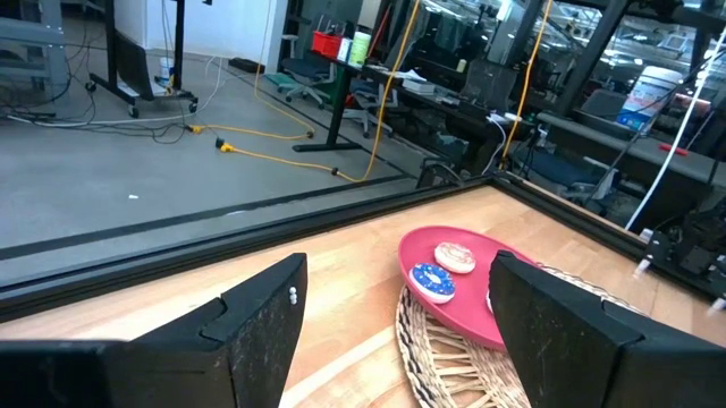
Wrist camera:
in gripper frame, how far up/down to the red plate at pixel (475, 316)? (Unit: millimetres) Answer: down: 175 millimetres
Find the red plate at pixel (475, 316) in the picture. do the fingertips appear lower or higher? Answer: higher
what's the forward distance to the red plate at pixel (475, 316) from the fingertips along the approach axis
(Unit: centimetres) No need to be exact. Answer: 22 centimetres
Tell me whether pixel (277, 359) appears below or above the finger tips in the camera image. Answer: below
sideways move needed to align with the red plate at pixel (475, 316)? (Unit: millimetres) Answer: right: 100 millimetres
